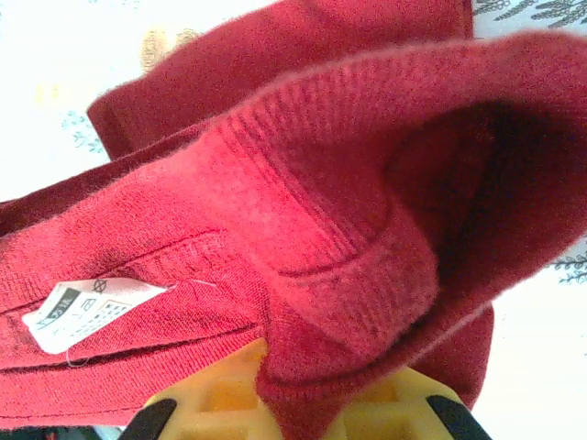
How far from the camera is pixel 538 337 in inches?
5.23

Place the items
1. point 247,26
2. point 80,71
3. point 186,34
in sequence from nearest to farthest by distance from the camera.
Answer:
1. point 247,26
2. point 186,34
3. point 80,71

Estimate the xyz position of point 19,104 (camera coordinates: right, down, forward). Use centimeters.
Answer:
(-33.5, -14.0, 42.9)

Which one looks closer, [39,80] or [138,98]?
[138,98]

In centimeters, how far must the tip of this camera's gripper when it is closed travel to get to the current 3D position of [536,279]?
9.8

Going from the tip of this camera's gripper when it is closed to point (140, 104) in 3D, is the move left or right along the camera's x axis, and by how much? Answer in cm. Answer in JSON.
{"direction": "left", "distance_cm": 9.2}

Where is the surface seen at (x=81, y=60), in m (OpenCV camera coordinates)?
(-0.204, -0.152, 0.336)

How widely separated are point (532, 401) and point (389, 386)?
104mm

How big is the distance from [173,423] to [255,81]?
0.536 ft

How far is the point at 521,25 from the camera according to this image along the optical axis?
133 millimetres

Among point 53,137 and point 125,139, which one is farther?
point 53,137

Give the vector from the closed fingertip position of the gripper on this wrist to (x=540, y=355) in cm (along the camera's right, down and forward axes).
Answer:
(9.0, 1.5, 3.9)

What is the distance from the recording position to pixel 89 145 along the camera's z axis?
1.085 feet

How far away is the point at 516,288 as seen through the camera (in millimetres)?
137

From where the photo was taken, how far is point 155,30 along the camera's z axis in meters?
0.266

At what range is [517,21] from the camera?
5.28 inches

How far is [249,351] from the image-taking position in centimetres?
8.2

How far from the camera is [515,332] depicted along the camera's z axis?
0.450ft

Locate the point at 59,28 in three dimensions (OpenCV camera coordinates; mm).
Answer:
(-242, -195, 361)

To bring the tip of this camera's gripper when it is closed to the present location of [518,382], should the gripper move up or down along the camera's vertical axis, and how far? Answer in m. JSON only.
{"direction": "down", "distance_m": 0.027}

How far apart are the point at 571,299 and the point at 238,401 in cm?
12.4

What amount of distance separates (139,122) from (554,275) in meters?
0.217

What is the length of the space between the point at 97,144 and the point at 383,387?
0.336 meters

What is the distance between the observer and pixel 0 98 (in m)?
0.467

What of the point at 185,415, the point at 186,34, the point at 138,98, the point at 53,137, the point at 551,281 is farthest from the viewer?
the point at 53,137

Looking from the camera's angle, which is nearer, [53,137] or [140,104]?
[140,104]
